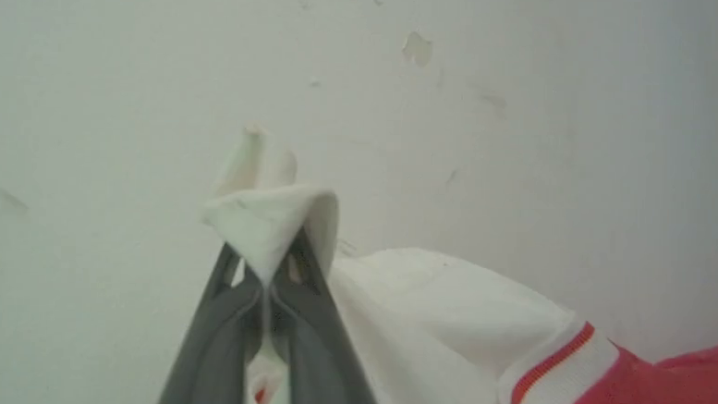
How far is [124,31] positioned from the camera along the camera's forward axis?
0.17m

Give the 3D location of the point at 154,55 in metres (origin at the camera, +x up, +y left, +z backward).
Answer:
(0.061, 0.085, -0.174)

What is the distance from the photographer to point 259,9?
19.4 cm

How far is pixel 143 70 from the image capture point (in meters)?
0.17

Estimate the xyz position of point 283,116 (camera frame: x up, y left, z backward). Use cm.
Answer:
(3.7, 3.3, -19.5)

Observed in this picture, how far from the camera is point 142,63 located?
172 mm

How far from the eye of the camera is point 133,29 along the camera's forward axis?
17.1 centimetres

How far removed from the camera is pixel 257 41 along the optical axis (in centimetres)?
19.2

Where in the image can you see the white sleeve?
(432, 320)

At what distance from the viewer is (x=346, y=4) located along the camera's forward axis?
21.3 centimetres

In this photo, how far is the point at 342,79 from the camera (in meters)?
0.21

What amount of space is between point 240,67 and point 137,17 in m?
0.05
